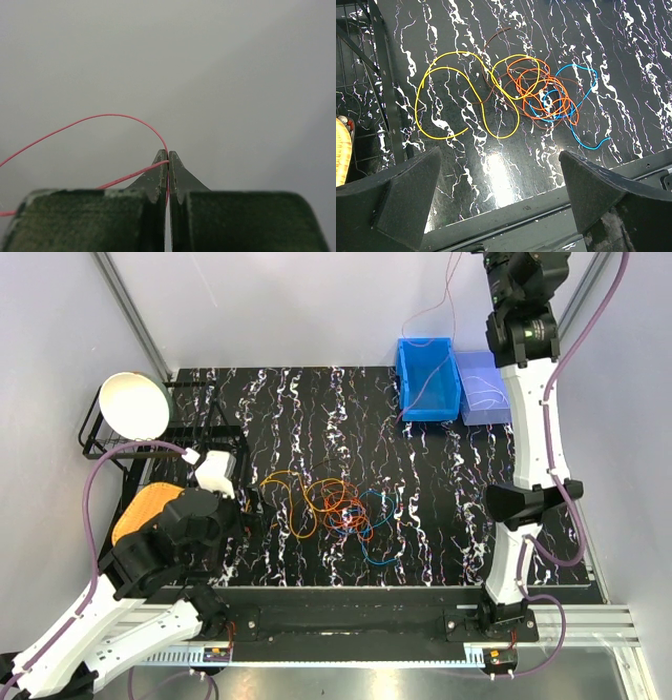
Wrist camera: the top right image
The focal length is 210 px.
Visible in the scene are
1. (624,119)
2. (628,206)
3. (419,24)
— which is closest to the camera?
(628,206)

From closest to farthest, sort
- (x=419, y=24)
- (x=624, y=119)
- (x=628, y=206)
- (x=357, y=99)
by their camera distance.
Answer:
(x=628, y=206)
(x=357, y=99)
(x=419, y=24)
(x=624, y=119)

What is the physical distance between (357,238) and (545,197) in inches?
14.40

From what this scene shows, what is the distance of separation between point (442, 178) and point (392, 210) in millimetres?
289

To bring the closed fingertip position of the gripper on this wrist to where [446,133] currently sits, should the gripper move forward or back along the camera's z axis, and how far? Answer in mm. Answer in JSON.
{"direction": "forward", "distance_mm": 224}

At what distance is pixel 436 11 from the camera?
16.30 inches

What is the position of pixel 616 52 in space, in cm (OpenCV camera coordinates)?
(27.5, -18.6, 50.1)

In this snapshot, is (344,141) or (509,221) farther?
(509,221)

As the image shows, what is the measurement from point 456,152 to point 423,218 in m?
0.260

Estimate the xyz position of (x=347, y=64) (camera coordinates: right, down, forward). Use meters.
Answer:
(-0.276, -0.111, 0.356)

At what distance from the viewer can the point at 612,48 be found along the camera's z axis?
50.1 centimetres

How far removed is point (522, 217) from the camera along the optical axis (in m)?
0.379

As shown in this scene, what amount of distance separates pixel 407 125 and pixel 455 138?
0.086m

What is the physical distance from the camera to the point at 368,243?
0.070 m

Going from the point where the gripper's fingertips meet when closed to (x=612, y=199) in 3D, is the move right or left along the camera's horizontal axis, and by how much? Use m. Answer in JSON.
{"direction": "right", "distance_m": 0.046}

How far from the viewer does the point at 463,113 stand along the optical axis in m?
0.387

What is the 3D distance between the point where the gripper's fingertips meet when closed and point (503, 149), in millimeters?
243

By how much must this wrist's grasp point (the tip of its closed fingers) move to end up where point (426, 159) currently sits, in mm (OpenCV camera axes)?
(-43, -1, -31)

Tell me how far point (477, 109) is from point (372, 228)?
333mm

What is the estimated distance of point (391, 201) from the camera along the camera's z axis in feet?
0.262

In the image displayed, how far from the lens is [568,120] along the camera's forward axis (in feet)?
1.426

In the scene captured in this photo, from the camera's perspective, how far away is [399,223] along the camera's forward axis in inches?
3.42

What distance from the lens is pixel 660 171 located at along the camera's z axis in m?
0.465

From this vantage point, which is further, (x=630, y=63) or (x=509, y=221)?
(x=630, y=63)

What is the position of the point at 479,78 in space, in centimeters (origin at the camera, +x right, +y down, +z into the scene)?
(-5.0, -9.8, 40.7)

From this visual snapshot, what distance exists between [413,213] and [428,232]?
0.927ft
